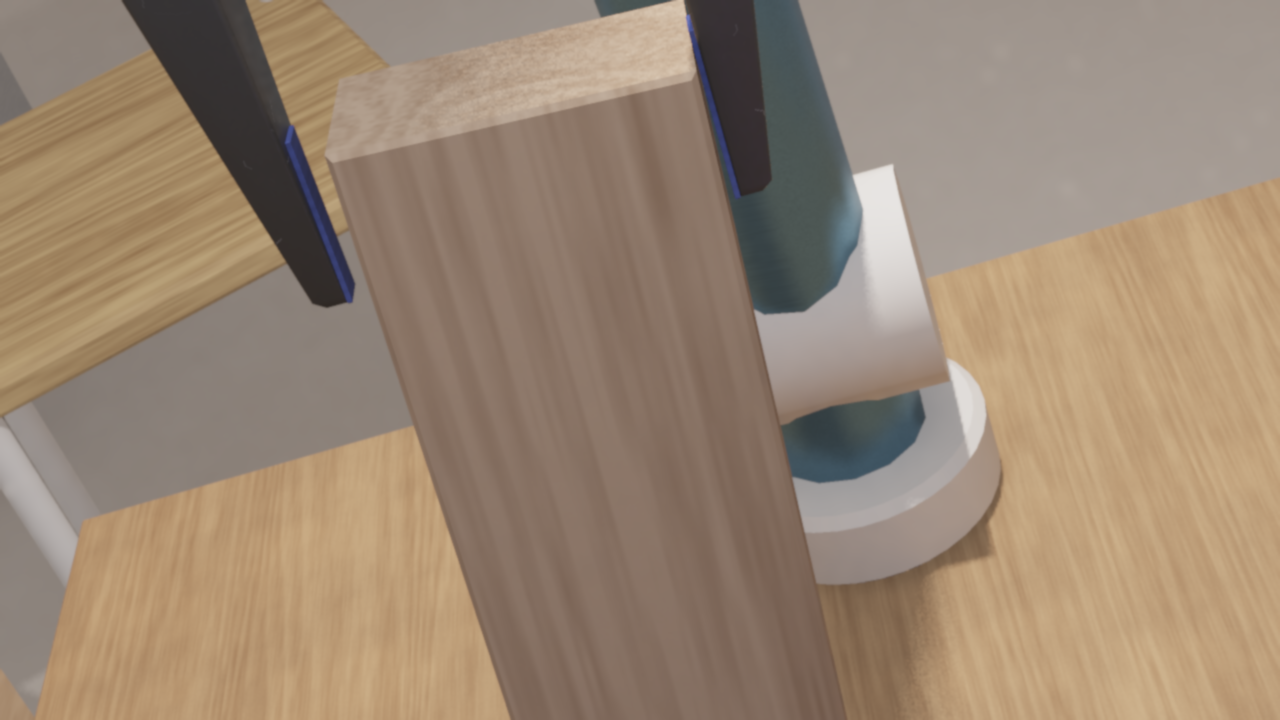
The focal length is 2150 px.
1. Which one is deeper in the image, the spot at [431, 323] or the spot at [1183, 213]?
The spot at [1183, 213]
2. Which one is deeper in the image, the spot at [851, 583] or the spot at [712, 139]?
The spot at [851, 583]
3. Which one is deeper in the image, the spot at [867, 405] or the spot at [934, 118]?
The spot at [934, 118]
